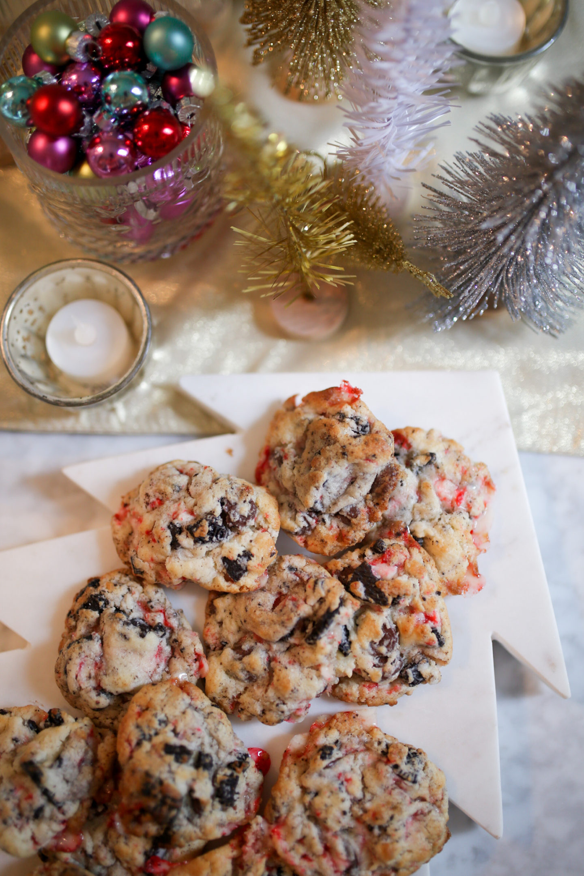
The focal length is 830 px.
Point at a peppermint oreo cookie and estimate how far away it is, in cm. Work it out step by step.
Position in the image: (391, 621)
Opposite edges: (383, 703), (397, 535)
Size in the image = sqrt((397 - 383)^2 + (703 - 535)^2) = 169 px
Actual size: about 6.6 cm
Distance from the camera = focal length * actual size / size in the image = 830 * 6.6 / 169 = 32.4 cm
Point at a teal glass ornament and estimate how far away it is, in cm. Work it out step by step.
Position in the image: (168, 43)
Opposite edges: (157, 18), (179, 67)
Size in the image = sqrt((179 - 157)^2 + (67 - 18)^2) = 54 px
Actual size: about 2.2 cm
Distance from the camera = focal length * actual size / size in the image = 830 * 2.2 / 54 = 33.8 cm
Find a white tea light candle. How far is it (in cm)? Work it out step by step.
Position in the image: (89, 342)
Opposite edges: (56, 313), (123, 371)
Size in the image = sqrt((123 - 56)^2 + (371 - 313)^2) = 89 px
Actual size: about 4.2 cm
Distance from the camera = focal length * actual size / size in the image = 830 * 4.2 / 89 = 39.2 cm
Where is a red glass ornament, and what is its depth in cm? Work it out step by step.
Position in the image: (55, 110)
Opposite edges: (32, 95), (79, 128)
Size in the image = sqrt((79 - 32)^2 + (128 - 95)^2) = 57 px
Actual size: about 2.3 cm
Distance from the camera = focal length * actual size / size in the image = 830 * 2.3 / 57 = 33.5 cm
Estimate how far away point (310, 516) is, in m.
0.340
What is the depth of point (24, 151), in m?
0.341
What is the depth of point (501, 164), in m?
0.321
